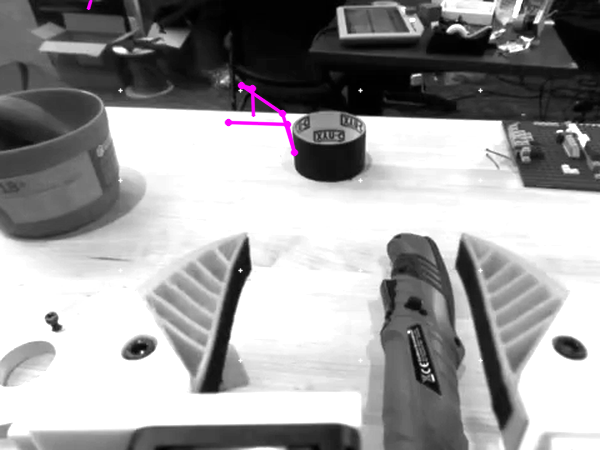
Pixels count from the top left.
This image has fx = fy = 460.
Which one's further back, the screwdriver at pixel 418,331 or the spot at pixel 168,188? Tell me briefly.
Farther: the spot at pixel 168,188

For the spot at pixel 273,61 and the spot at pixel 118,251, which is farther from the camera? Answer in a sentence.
That's the spot at pixel 273,61.

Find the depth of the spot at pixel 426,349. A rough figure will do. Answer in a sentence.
I'd estimate 286 mm.

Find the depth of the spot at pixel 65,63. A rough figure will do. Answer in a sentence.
I'd estimate 3102 mm.

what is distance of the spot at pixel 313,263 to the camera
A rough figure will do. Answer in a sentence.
It's about 418 mm away.

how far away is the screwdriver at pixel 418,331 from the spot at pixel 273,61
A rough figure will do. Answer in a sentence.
That's roughly 1730 mm.

